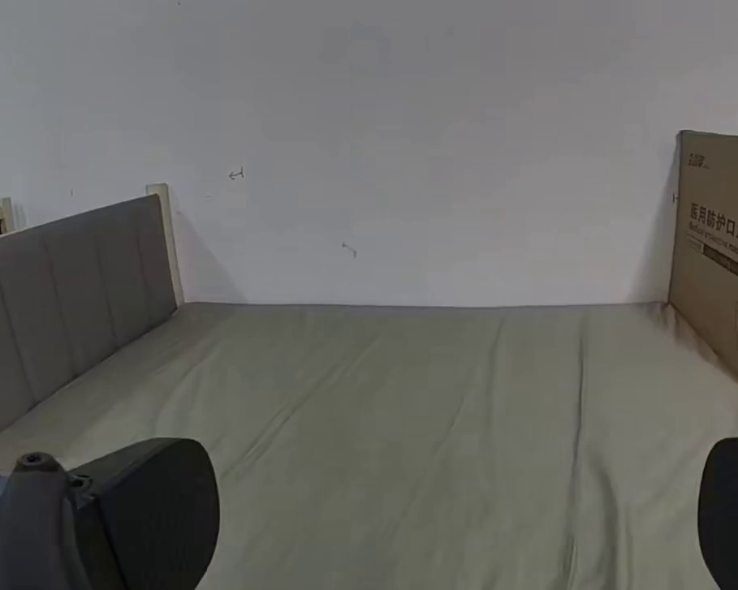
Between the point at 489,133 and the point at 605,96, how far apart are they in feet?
1.077

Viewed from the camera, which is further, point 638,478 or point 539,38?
point 539,38

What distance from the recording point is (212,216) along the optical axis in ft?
4.445

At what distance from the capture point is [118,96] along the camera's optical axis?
129.5cm

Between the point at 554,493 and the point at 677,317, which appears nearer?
the point at 554,493

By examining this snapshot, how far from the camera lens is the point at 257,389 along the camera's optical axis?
3.012ft

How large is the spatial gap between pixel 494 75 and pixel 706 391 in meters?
0.898

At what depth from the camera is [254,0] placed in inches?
43.55

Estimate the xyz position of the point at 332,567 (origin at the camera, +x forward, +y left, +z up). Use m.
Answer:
(0.507, 0.056, -0.331)

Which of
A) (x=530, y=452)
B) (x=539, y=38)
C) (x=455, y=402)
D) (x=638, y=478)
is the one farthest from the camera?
(x=539, y=38)

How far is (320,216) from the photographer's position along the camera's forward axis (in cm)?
128.1

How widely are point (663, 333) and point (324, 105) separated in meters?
1.059

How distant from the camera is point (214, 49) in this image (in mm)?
1179

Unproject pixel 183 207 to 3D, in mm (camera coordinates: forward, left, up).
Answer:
(1368, 589, 256)

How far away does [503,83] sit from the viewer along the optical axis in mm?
1050

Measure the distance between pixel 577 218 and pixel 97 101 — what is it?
1568mm

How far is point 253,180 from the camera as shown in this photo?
1.288 meters

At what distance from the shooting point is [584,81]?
100.0cm

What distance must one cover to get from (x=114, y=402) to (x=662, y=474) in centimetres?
100.4

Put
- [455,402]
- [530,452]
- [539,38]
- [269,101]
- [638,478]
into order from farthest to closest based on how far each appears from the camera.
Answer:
[269,101], [539,38], [455,402], [530,452], [638,478]

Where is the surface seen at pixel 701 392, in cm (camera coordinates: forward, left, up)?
(70.9, -61.6, -20.7)

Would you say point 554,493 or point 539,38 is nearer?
point 554,493

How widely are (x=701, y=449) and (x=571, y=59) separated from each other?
3.136 feet
